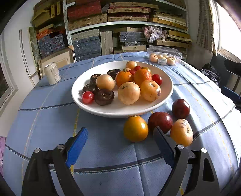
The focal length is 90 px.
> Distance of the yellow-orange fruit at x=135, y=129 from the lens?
121 millimeters
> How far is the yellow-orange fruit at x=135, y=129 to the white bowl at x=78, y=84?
193 millimeters
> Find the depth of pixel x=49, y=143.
135 millimeters
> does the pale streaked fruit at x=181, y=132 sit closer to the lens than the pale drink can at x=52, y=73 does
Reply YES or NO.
YES
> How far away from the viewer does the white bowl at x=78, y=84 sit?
230 millimeters
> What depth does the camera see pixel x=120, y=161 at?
117 millimeters
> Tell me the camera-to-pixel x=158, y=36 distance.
971 millimeters
